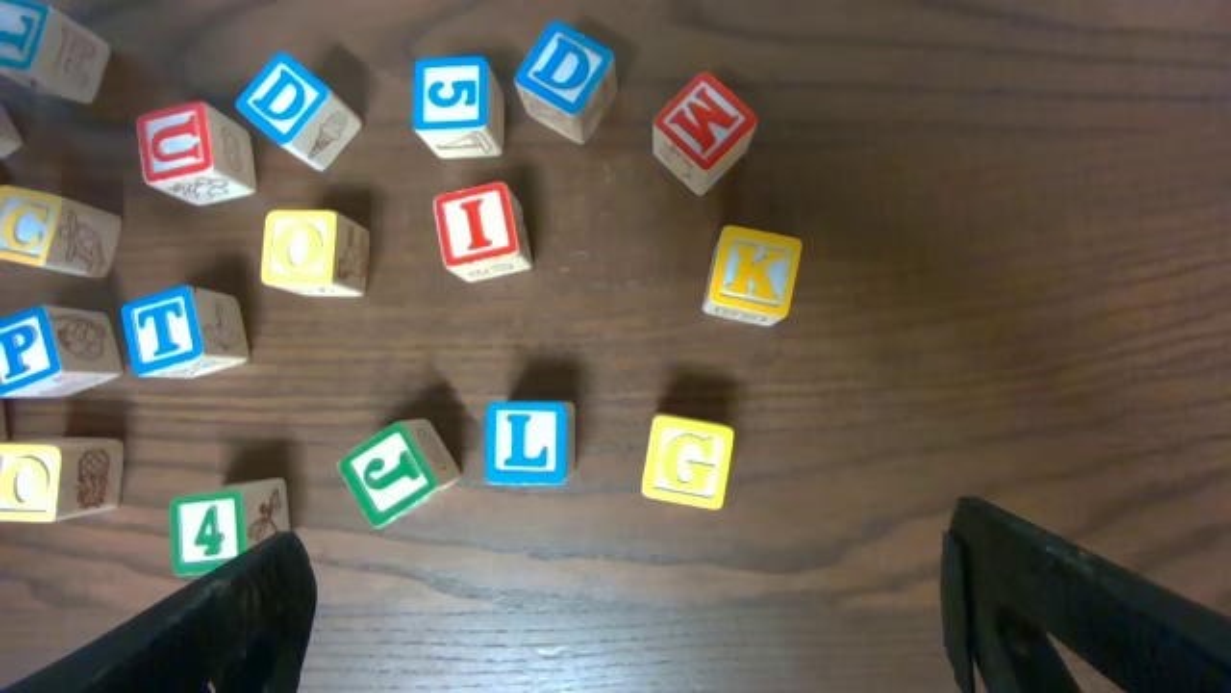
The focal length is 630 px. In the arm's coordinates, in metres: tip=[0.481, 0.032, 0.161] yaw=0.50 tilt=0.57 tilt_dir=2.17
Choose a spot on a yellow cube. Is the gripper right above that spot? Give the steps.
Yellow cube: at (689, 443)
Going straight down, the gripper lands at: (634, 484)
Gap right in the picture ≈ 0.020 m
Gap up in the picture ≈ 0.018 m
Picture right, in the arm's axes = (cos(yaw), sin(yaw)) = (cos(0.50), sin(0.50)) = (0.878, 0.479)
Picture up, in the arm's axes = (-sin(yaw), cos(yaw)) = (-0.479, 0.878)
Move = gap right × picture right + gap up × picture up = 0.020 × (0.878, 0.479) + 0.018 × (-0.479, 0.878) = (0.009, 0.025) m
Goal = tip + move = (0.481, 0.032) + (0.009, 0.025) = (0.490, 0.057) m
Length of the move = √(0.009² + 0.025²) = 0.027 m
Lined up (within 0.02 m)? 0.027 ≥ 0.02, so no
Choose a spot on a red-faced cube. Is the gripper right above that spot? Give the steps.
Red-faced cube: at (485, 249)
Going straight down, the gripper lands at: (634, 484)
Gap right in the picture ≈ -0.058 m
Gap up in the picture ≈ 0.091 m
Picture right, in the arm's axes = (cos(yaw), sin(yaw)) = (cos(0.50), sin(0.50)) = (0.878, 0.479)
Picture up, in the arm's axes = (-sin(yaw), cos(yaw)) = (-0.479, 0.878)
Move = gap right × picture right + gap up × picture up = -0.058 × (0.878, 0.479) + 0.091 × (-0.479, 0.878) = (-0.095, 0.052) m
Goal = tip + move = (0.481, 0.032) + (-0.095, 0.052) = (0.386, 0.084) m
Length of the move = √((-0.095)² + 0.052²) = 0.108 m
Lined up (within 0.02 m)? 0.108 ≥ 0.02, so no
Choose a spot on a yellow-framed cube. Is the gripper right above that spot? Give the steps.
Yellow-framed cube: at (314, 256)
Going straight down, the gripper lands at: (634, 484)
Gap right in the picture ≈ -0.126 m
Gap up in the picture ≈ 0.088 m
Picture right, in the arm's axes = (cos(yaw), sin(yaw)) = (cos(0.50), sin(0.50)) = (0.878, 0.479)
Picture up, in the arm's axes = (-sin(yaw), cos(yaw)) = (-0.479, 0.878)
Move = gap right × picture right + gap up × picture up = -0.126 × (0.878, 0.479) + 0.088 × (-0.479, 0.878) = (-0.153, 0.017) m
Goal = tip + move = (0.481, 0.032) + (-0.153, 0.017) = (0.328, 0.049) m
Length of the move = √((-0.153)² + 0.017²) = 0.154 m
Lined up (within 0.02 m)? 0.154 ≥ 0.02, so no
